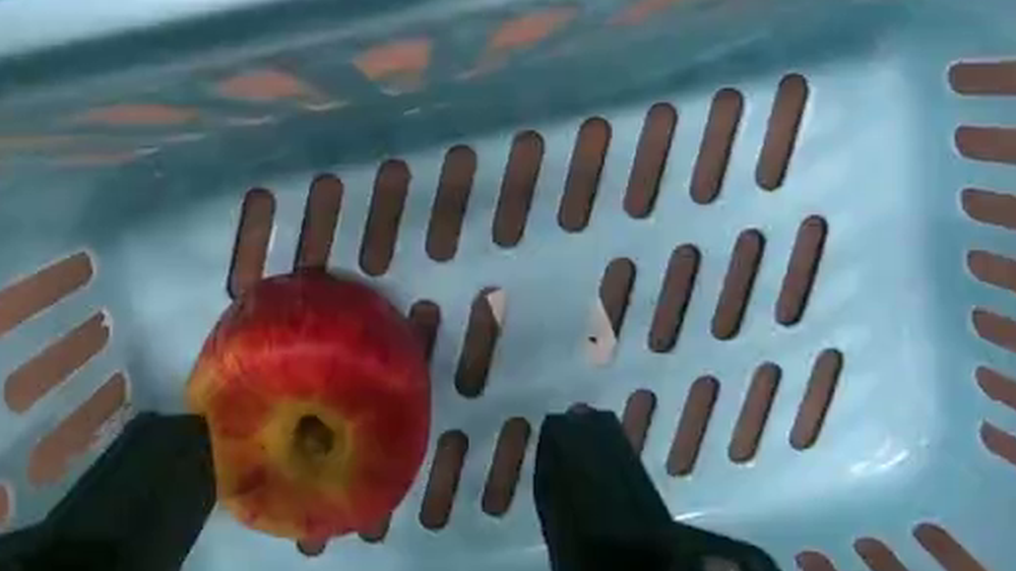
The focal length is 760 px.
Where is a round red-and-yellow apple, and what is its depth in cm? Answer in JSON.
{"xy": [308, 406], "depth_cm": 19.1}
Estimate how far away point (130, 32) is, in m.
0.07
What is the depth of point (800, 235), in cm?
24.9
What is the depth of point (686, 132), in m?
0.24
